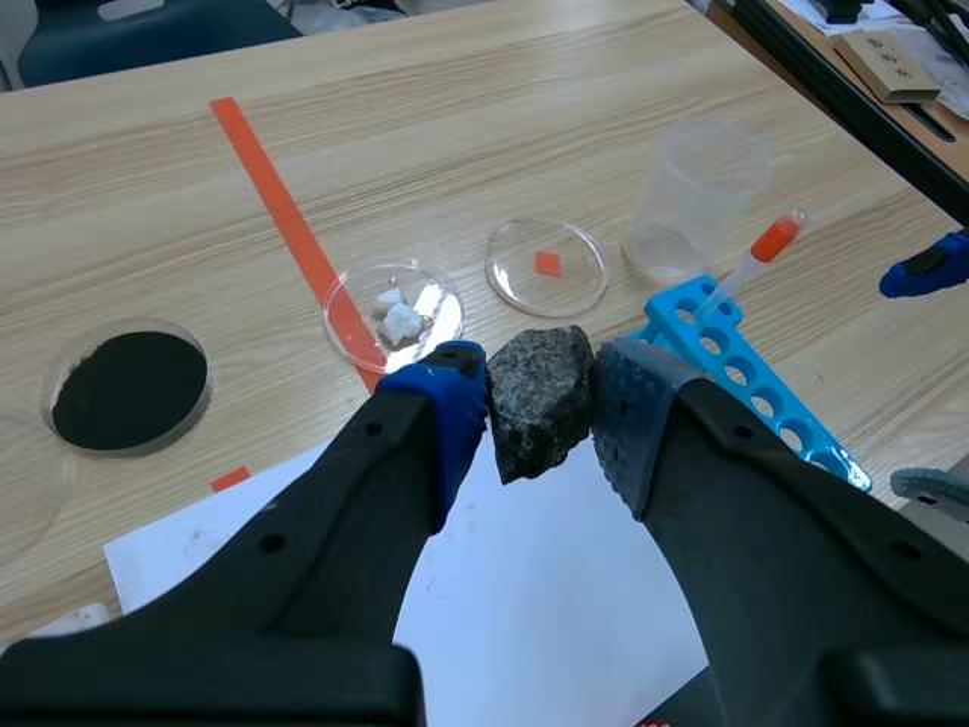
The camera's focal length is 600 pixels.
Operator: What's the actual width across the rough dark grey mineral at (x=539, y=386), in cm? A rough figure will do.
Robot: roughly 3 cm
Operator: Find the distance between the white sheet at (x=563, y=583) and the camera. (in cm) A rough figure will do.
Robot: Approximately 32 cm.
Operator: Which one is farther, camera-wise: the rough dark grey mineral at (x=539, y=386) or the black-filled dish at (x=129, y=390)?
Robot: The black-filled dish, it's more distant.
